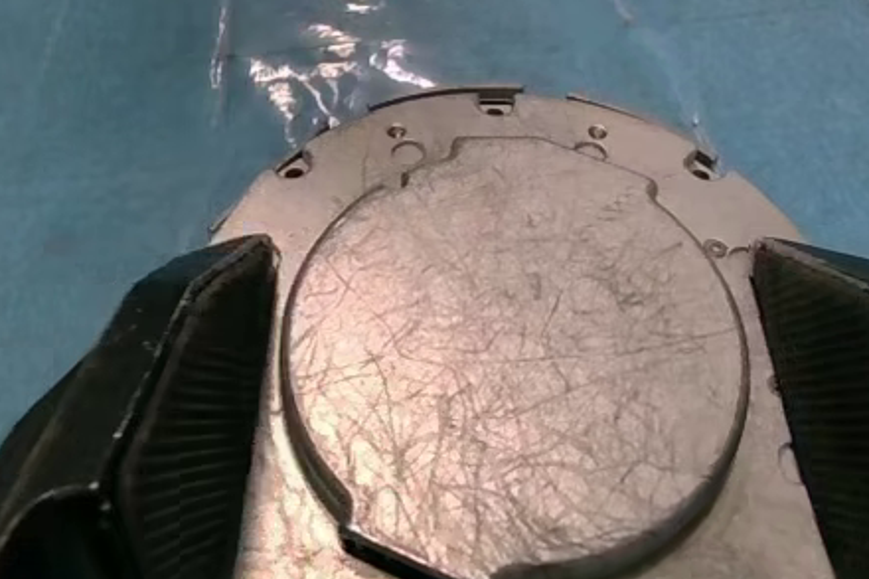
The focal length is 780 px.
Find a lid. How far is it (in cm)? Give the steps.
Location: (512, 346)
Endpoints: (269, 393), (768, 368)
Size in pixels = √((768 − 269)² + (393 − 368)²) = 500 px
Real size ≈ 5.9 cm
Depth = focal length × real size / size in pixels = 780 × 5.9 / 500 = 9.2 cm
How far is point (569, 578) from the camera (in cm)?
7.5
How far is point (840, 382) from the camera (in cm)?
8.1
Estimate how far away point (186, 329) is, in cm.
7.5
